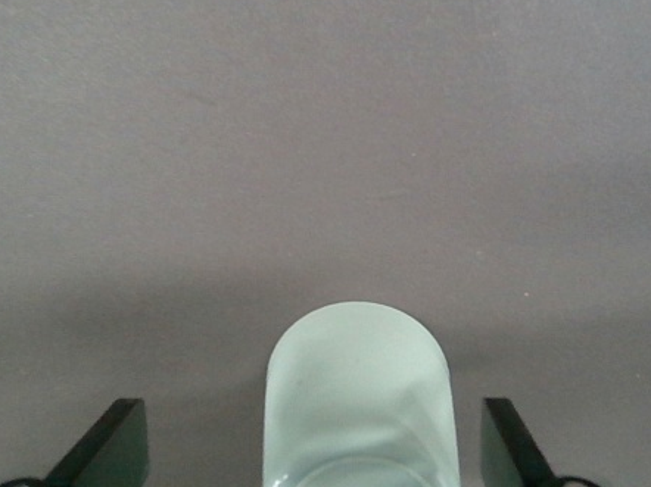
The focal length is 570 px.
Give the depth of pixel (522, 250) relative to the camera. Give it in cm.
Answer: 23.1 centimeters.
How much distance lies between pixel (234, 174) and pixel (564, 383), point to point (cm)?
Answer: 16.5 centimeters.
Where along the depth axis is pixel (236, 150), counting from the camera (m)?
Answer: 0.222 meters.
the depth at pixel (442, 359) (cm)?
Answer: 23.6 centimeters.
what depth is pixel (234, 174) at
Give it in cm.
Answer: 22.4 centimeters.
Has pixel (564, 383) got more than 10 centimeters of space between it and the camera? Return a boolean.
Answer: True
